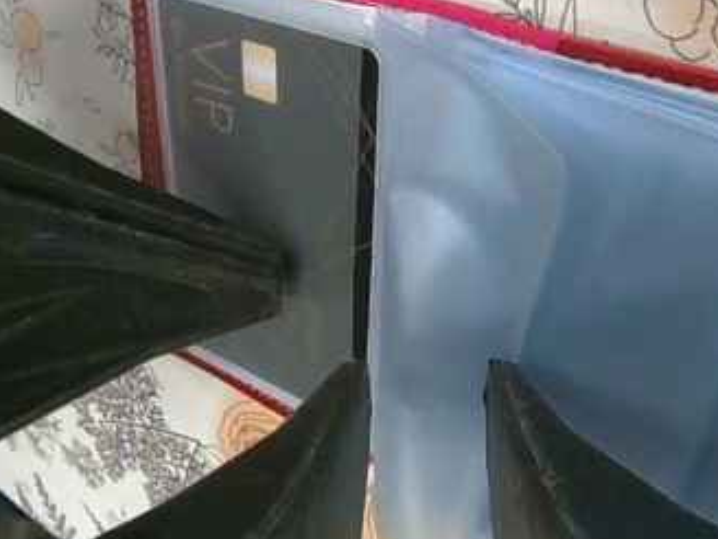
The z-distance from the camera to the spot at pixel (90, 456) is 29.0 cm.
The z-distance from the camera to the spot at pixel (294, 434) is 10.7 cm.
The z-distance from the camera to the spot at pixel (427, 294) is 15.6 cm.
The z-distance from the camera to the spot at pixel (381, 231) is 16.1 cm.
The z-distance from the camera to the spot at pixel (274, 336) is 19.9 cm.
